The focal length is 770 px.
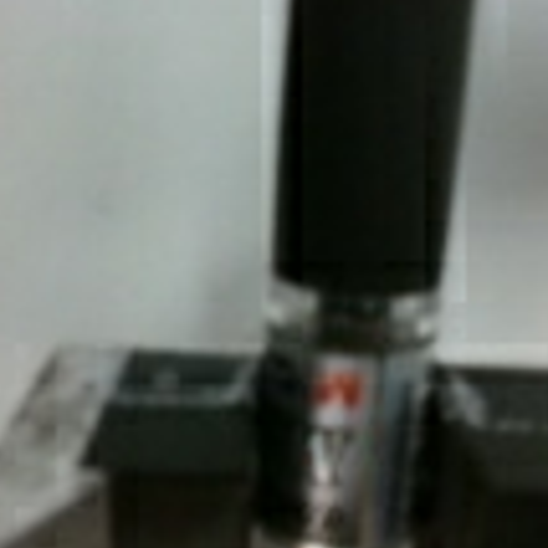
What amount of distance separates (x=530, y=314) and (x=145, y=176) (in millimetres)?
58

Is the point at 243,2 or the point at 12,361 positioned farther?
the point at 12,361

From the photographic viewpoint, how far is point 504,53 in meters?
0.10

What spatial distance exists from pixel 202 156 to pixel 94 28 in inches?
0.81

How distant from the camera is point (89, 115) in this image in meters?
0.11

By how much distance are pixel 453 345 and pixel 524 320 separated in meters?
0.01

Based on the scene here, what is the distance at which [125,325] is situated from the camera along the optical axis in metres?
0.12

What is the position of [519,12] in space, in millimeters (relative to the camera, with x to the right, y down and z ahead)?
(30, -32, 97)

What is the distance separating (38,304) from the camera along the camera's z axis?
11.6cm

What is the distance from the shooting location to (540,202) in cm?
10.4

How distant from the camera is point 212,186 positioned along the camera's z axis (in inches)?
4.24

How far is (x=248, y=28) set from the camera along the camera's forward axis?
100 mm

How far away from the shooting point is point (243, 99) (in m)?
0.10

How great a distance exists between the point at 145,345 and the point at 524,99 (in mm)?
63

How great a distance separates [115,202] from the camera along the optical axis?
0.11 metres

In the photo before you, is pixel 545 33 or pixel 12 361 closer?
pixel 545 33

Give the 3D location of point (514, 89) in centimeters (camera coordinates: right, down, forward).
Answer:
(3.1, -2.4, 10.0)

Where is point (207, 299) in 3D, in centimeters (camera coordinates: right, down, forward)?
(-1.0, 0.4, 11.3)

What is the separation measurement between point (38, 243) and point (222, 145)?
30 millimetres

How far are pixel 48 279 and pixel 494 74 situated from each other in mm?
68
